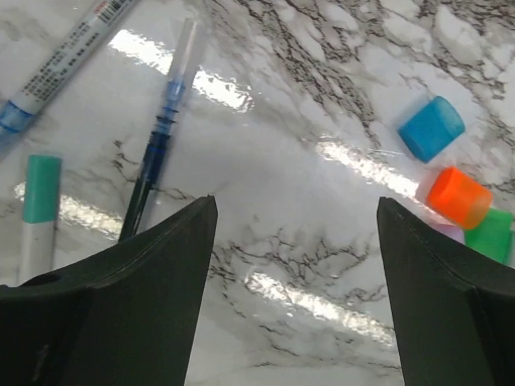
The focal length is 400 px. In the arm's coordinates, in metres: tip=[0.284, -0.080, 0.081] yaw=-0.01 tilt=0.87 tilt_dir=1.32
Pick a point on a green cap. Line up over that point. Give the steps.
Green cap: pixel (42, 174)
Spot straight below the gripper: (268, 189)
Gap right in the image ≈ -0.105 m
Gap up in the image ≈ 0.010 m
Image right, in the arm's axes = (cos(yaw), sin(yaw)) = (cos(-0.01), sin(-0.01)) = (1.000, -0.010)
Image up, in the arm's axes = (-sin(yaw), cos(yaw)) = (0.010, 1.000)
Move = gap right × image right + gap up × image up = -0.105 × (1.000, -0.010) + 0.010 × (0.010, 1.000) = (-0.105, 0.011) m
Goal = tip + move = (0.284, -0.080) + (-0.105, 0.011) = (0.179, -0.069) m
Distance to move = √((-0.105)² + 0.011²) = 0.106 m
Lined up already (within 0.02 m)? 0.106 ≥ 0.02, so no
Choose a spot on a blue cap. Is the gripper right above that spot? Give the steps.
Blue cap: pixel (435, 126)
Spot straight below the gripper: (268, 189)
Gap right in the image ≈ 0.091 m
Gap up in the image ≈ 0.034 m
Image right, in the arm's axes = (cos(yaw), sin(yaw)) = (cos(-0.01), sin(-0.01)) = (1.000, -0.010)
Image up, in the arm's axes = (-sin(yaw), cos(yaw)) = (0.010, 1.000)
Move = gap right × image right + gap up × image up = 0.091 × (1.000, -0.010) + 0.034 × (0.010, 1.000) = (0.091, 0.033) m
Goal = tip + move = (0.284, -0.080) + (0.091, 0.033) = (0.375, -0.047) m
Distance to move = √(0.091² + 0.033²) = 0.097 m
Lined up (within 0.02 m)? 0.097 ≥ 0.02, so no
